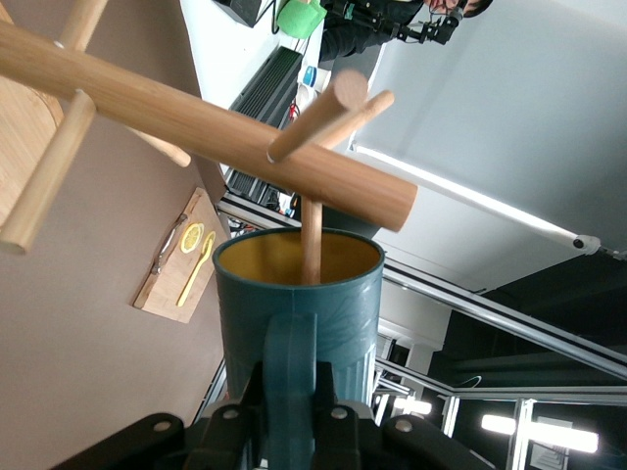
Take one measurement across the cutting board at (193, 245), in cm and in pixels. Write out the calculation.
Actual span ≈ 23.6 cm
Edge pixels: (159, 315), (213, 208)
Span in the image = √((213 − 159)² + (315 − 208)²) = 120 px
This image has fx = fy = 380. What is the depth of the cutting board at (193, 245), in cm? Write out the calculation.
Distance = focal length × actual span / span in the image = 380 × 23.6 / 120 = 74.7 cm
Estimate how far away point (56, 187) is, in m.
0.146
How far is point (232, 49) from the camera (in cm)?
61.9
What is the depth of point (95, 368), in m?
0.590
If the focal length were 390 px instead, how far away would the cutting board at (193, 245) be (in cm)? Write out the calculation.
Distance = focal length × actual span / span in the image = 390 × 23.6 / 120 = 76.7 cm
